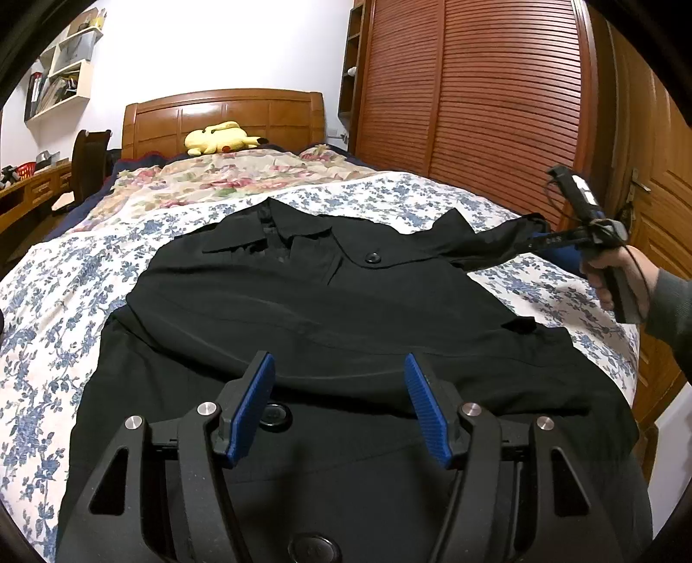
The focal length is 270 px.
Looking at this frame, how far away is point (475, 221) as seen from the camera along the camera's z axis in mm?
577

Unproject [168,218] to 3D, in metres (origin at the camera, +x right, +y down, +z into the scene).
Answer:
(-0.377, -0.163, 0.486)

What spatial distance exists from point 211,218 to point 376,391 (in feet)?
1.644

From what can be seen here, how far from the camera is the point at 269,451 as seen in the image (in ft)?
0.438

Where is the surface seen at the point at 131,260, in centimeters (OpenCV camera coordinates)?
(-33.2, -5.2, 33.0)

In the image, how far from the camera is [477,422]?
0.065 meters

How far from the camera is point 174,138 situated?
125.0 cm

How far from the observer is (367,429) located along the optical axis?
6.01 inches

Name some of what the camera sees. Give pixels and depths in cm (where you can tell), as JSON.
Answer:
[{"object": "black coat", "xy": [329, 312], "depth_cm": 26.7}, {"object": "bed", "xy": [52, 277]}]

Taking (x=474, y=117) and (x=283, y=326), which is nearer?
(x=283, y=326)

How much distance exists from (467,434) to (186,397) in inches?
7.01

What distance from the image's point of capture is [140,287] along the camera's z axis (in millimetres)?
237

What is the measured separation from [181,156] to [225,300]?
4.797 feet

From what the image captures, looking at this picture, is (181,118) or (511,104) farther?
(181,118)

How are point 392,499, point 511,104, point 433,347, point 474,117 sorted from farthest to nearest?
point 474,117 → point 511,104 → point 433,347 → point 392,499

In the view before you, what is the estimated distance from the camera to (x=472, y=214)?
60.4 centimetres

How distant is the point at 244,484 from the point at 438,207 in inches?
26.98

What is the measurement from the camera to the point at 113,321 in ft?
0.646
